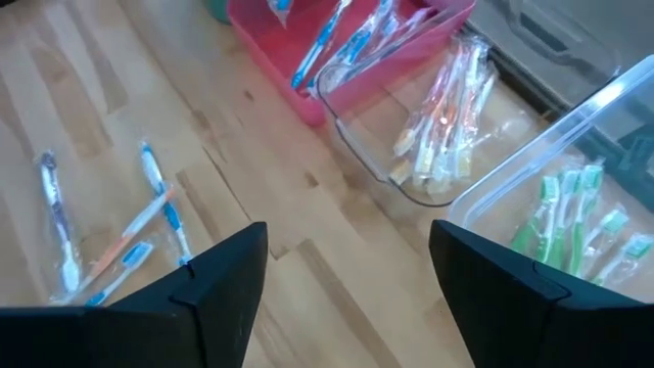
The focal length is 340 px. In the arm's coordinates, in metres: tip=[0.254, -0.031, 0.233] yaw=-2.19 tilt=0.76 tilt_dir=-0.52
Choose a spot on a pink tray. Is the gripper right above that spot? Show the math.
Pink tray: at (278, 44)
Going straight down, the gripper lands at: (358, 292)
Error right in the picture ≈ -0.099 m
Error up in the picture ≈ 0.324 m
Picture right, in the arm's axes = (cos(yaw), sin(yaw)) = (cos(-2.19), sin(-2.19)) = (-0.580, -0.814)
Picture up, in the arm's axes = (-sin(yaw), cos(yaw)) = (0.814, -0.580)
Move = error right * picture right + error up * picture up = -0.099 * (-0.580, -0.814) + 0.324 * (0.814, -0.580) = (0.321, -0.107) m
Target = tip + move = (0.254, -0.031) + (0.321, -0.107) = (0.575, -0.138) m
Distance to move = sqrt(0.321^2 + (-0.107)^2) = 0.338 m
Lined up (within 0.02 m)? 0.338 >= 0.02, so no
